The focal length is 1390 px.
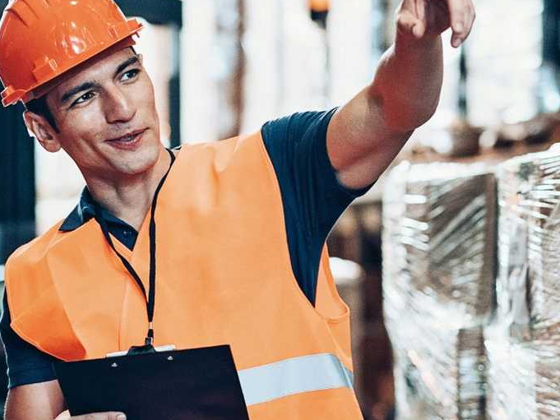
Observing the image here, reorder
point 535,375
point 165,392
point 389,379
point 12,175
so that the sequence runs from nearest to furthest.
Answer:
point 165,392
point 535,375
point 12,175
point 389,379

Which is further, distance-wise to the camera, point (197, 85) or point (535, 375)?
point (197, 85)

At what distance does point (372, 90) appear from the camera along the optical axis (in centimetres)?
224

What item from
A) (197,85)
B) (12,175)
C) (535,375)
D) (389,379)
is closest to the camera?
(535,375)

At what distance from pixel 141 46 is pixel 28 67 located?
8.73 m

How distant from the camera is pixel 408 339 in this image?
390cm

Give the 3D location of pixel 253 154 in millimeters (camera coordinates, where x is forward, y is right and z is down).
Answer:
(2407, -45, -95)

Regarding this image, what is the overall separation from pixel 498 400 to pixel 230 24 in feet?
29.9

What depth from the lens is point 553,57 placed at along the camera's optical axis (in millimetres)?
6418

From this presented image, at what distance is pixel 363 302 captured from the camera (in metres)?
8.40

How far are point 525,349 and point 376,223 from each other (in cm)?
636

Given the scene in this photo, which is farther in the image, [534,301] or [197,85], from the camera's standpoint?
[197,85]

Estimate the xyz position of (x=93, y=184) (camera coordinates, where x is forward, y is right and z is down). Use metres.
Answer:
(2.47, -0.33, -0.04)

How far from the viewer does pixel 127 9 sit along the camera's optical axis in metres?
5.96

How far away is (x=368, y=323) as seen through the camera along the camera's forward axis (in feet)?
28.5

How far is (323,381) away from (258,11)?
9456 mm

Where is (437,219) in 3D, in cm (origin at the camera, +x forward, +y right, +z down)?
(358, 41, 2)

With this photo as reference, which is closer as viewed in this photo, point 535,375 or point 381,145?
point 381,145

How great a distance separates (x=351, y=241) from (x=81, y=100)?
7285 mm

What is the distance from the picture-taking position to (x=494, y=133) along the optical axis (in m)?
7.19

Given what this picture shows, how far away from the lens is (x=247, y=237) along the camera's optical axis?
2.36m

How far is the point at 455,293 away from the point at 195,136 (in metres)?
9.52

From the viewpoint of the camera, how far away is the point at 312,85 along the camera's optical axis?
34.0 ft
